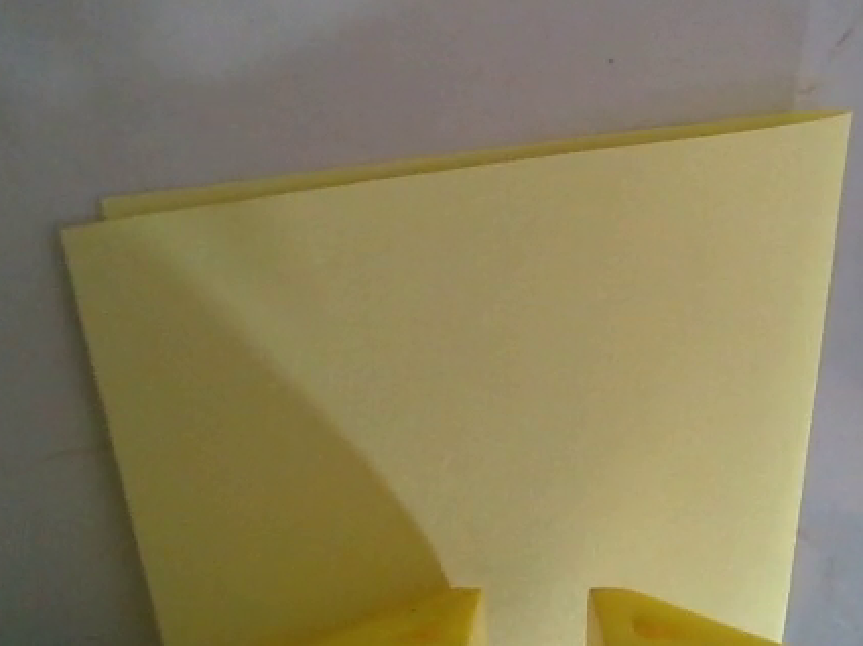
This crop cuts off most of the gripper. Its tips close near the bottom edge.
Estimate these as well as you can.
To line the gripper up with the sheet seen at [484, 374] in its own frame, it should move 0.006 meters to the left and 0.029 meters up.
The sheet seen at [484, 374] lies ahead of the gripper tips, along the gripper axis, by 0.008 meters.
